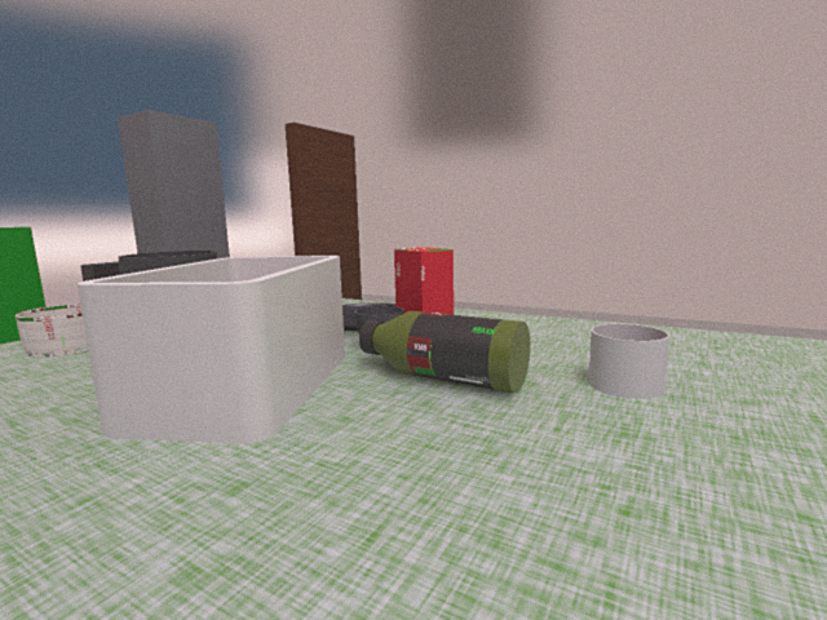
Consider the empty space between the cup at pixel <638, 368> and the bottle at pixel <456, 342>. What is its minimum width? 45 millimeters.
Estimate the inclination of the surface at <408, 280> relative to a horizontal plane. 90°.
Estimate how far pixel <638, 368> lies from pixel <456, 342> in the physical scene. 130 millimeters.
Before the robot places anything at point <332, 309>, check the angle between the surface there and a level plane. 90°.
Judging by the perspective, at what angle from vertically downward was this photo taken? 79°.
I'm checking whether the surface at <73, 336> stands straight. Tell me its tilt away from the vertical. 2°.
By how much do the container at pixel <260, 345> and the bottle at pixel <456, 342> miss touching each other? 24 millimeters.
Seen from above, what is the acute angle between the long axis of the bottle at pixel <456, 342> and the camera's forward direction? 59°.
